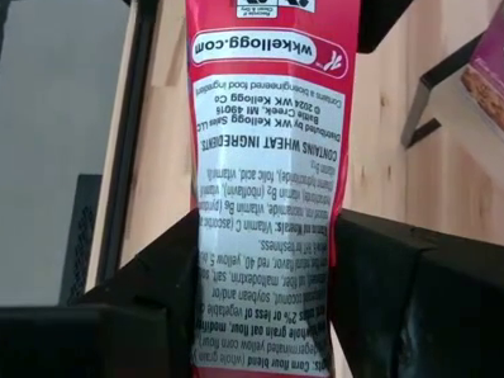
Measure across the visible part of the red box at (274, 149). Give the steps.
Real span ≈ 3.4 cm
Endpoints: (194, 149), (347, 149)
Span in the image = 347 - 194 = 153 px
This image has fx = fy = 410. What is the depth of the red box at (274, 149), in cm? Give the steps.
Distance from the camera = focal length · real span / span in the image = 410 · 3.4 / 153 = 9.1 cm
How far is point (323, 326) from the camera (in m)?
0.082
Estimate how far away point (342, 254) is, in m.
0.080
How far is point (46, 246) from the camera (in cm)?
160.2
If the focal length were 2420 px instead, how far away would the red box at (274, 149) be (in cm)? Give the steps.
Distance from the camera = focal length · real span / span in the image = 2420 · 3.4 / 153 = 53.8 cm
